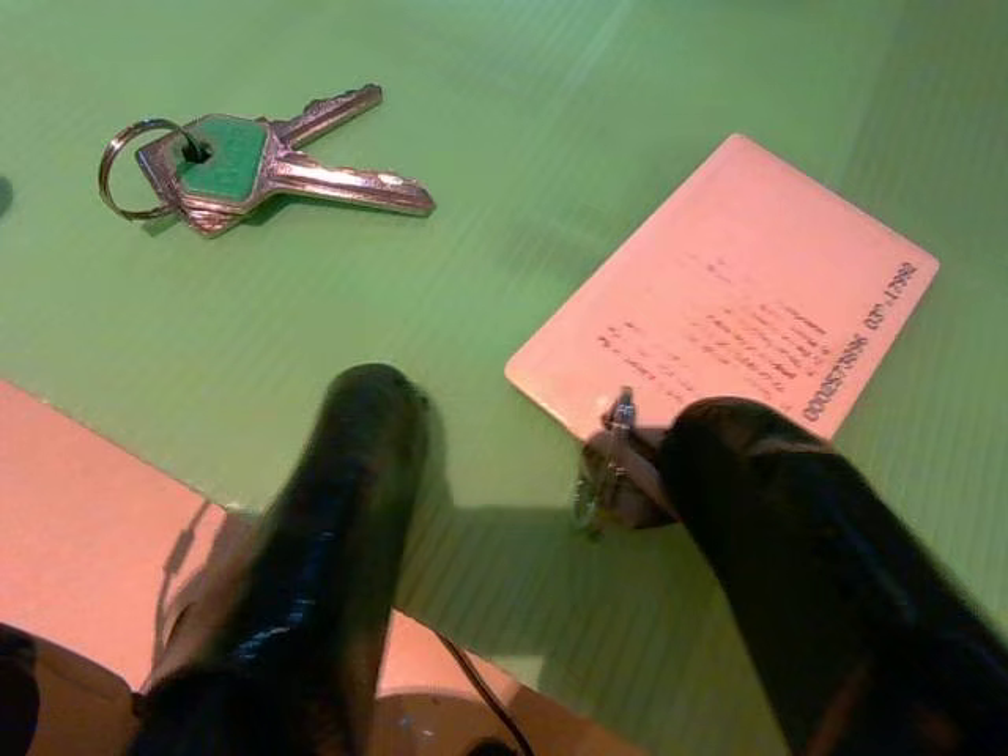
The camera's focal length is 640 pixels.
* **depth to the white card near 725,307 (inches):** 4.9
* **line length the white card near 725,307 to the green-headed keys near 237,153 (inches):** 4.0
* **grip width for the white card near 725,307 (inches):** 2.1
